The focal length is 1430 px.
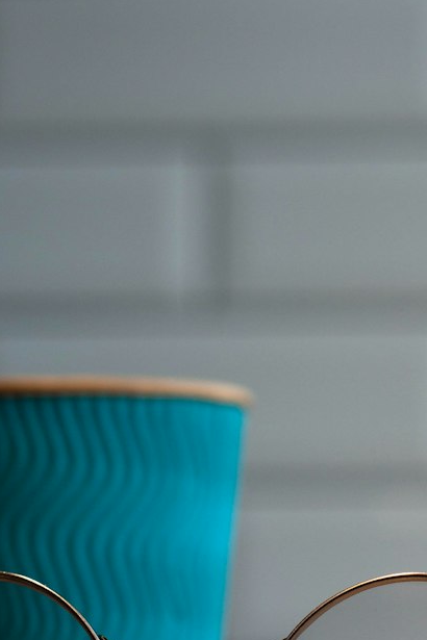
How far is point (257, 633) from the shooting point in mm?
1044

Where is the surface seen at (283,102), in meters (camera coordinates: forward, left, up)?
(1.09, -0.05, 0.17)

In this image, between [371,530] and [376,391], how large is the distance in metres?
0.10

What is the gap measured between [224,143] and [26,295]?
7.5 inches

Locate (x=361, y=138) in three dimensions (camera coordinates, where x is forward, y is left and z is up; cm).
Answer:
(108, -11, 14)

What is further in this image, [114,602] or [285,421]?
[285,421]

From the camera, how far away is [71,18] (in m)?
1.11

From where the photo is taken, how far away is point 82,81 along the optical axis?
1102mm

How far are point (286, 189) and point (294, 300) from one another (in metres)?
0.08

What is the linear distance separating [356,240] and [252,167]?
0.32ft

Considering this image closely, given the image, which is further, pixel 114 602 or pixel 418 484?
pixel 418 484

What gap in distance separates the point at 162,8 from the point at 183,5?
0.05 feet

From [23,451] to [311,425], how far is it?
0.63 metres

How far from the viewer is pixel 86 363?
42.9 inches

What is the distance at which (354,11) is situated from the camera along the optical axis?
1088 mm

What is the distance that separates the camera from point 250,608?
3.43 feet

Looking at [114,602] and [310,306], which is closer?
[114,602]

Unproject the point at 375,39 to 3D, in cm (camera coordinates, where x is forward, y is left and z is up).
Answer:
(108, -12, 21)

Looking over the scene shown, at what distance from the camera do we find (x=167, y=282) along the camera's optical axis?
1086 mm

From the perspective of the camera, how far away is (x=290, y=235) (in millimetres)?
1079

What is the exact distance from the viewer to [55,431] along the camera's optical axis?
0.44 m
